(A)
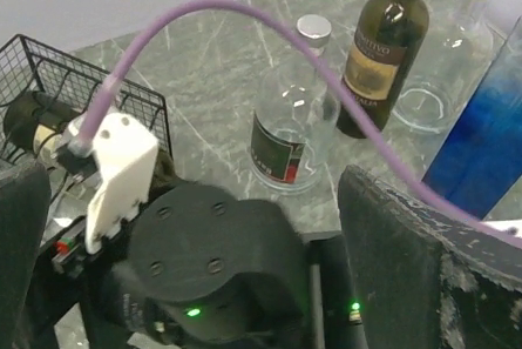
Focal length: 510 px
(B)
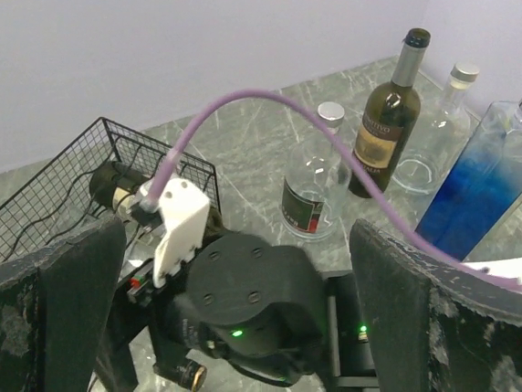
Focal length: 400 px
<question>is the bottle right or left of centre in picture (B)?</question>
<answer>right</answer>
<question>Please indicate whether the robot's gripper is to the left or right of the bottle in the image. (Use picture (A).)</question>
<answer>left</answer>
